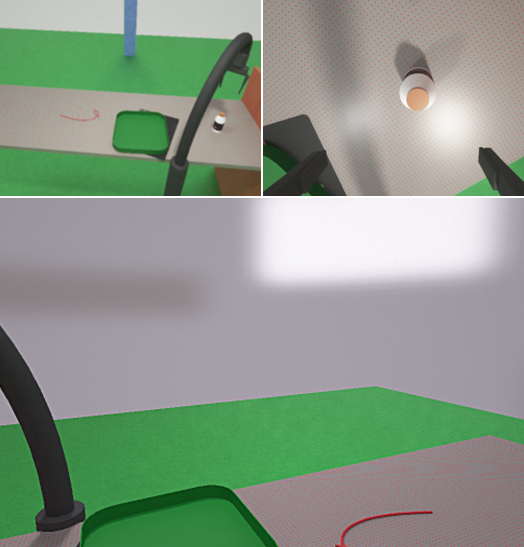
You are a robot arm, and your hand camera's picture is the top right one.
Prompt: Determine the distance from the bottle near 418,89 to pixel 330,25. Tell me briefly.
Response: roughly 0.212 m

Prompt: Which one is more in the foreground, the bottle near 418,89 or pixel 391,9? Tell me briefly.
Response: The bottle near 418,89, by the look of it.

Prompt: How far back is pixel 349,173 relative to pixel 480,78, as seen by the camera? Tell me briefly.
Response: Around 0.087 m, I think.

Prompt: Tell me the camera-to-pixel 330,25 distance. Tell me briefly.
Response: Roughly 0.379 m.

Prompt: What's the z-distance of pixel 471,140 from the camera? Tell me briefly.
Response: Looks like 0.404 m.

